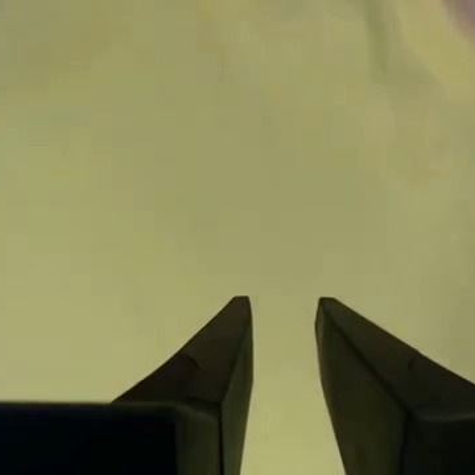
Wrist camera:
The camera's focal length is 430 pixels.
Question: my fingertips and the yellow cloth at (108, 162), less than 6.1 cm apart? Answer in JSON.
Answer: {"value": false}

